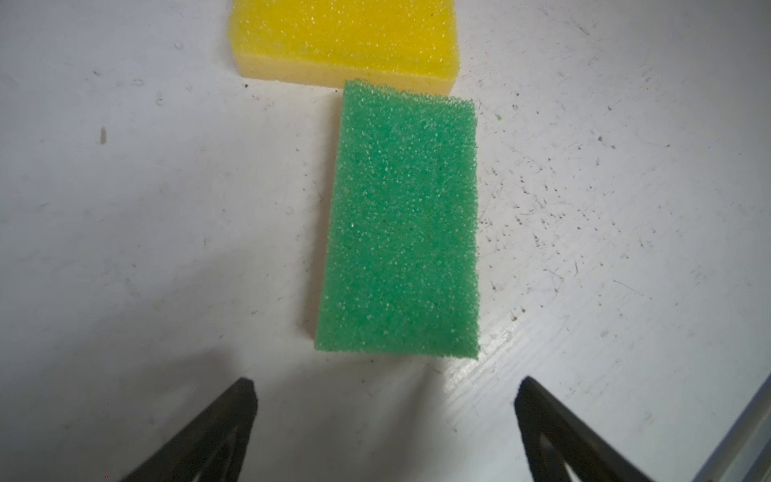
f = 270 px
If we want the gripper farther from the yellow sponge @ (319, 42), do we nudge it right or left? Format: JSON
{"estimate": "right"}
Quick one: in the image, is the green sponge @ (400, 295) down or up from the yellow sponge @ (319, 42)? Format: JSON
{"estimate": "down"}
